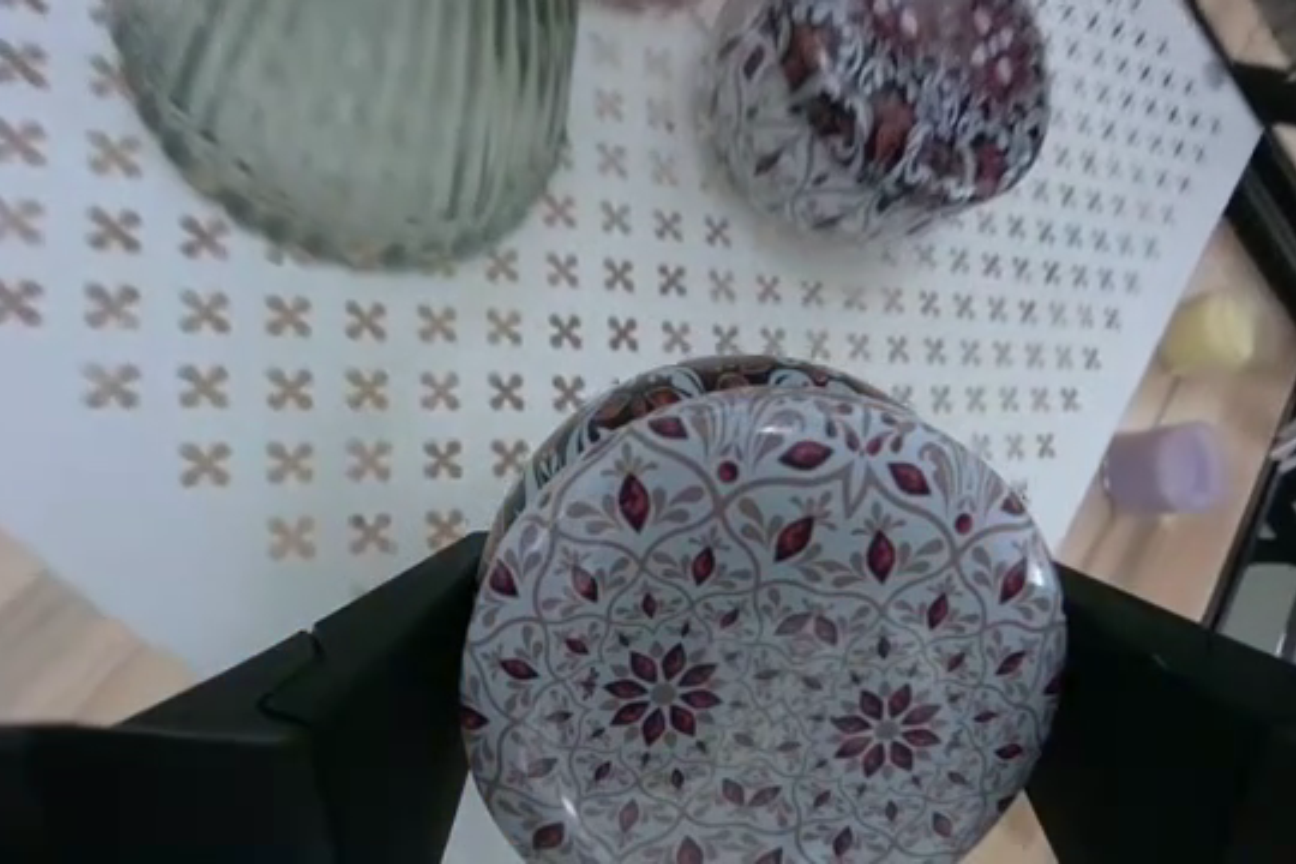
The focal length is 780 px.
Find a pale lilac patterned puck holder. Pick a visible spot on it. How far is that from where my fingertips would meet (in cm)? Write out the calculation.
Where the fingertips would meet: pixel (735, 576), depth ≈ 11.0 cm
Pale lilac patterned puck holder: pixel (1162, 476), depth ≈ 40.9 cm
Ahead = object depth − fingertip depth = 40.9 − 11.0 = 29.9 cm
Right of the fingertips ≈ 25.5 cm
Down from the fingertips ≈ 0.0 cm
Total distance = √(ahead² + right² + down²) = √(29.9² + 25.5² + 0.0²) = 39.3 cm
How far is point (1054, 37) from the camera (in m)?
0.219
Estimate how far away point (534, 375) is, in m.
0.134
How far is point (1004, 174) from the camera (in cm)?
13.8
